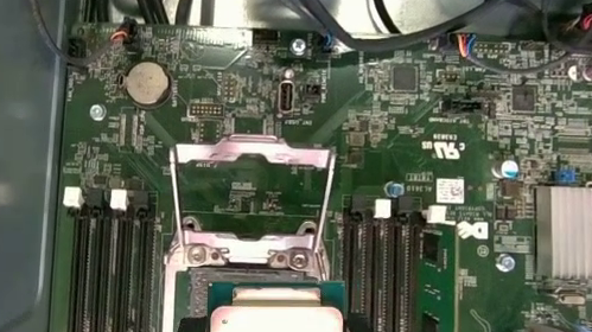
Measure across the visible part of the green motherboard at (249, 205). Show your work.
Real size ≈ 22.0 cm
Edges: (60, 204), (542, 209)
Size in the image = √((542 − 60)² + (209 − 204)²) = 482 px
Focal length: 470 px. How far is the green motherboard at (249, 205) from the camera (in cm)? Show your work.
Distance from the camera = focal length × real size / size in the image = 470 × 22.0 / 482 = 21.5 cm
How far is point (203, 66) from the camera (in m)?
0.227
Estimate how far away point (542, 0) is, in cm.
22.3
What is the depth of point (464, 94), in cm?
22.6
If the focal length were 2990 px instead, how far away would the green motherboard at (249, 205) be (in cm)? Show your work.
Distance from the camera = focal length × real size / size in the image = 2990 × 22.0 / 482 = 136.5 cm
